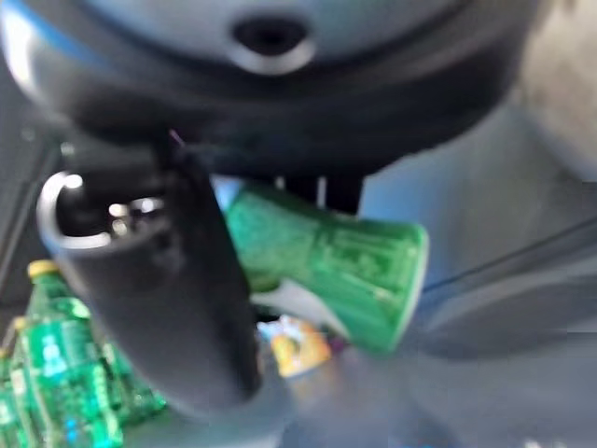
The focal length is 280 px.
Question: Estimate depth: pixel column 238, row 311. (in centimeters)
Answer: It's 6.5 cm away.

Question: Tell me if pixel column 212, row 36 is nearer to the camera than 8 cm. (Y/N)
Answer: Y

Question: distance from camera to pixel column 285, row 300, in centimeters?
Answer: I'd say 8.4 cm.

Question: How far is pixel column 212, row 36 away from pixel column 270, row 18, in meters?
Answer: About 0.008 m apart.

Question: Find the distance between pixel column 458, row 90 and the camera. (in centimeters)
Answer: 4.8 cm from the camera.

